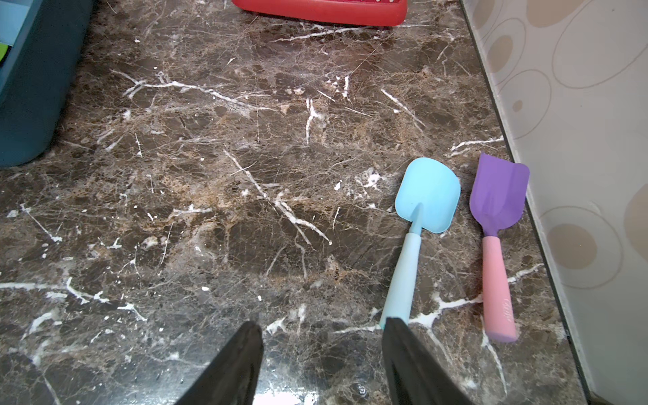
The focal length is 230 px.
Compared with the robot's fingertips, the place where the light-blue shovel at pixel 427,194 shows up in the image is higher.
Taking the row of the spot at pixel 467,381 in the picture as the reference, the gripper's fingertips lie above it.
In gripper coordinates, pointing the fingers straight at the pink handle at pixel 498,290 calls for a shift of 183 mm right and 96 mm down.
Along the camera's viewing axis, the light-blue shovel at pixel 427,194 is 274 mm out.
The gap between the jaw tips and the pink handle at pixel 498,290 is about 235 mm.
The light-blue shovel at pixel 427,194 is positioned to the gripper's right.
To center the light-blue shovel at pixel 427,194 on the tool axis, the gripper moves 125 mm right and 27 mm down.
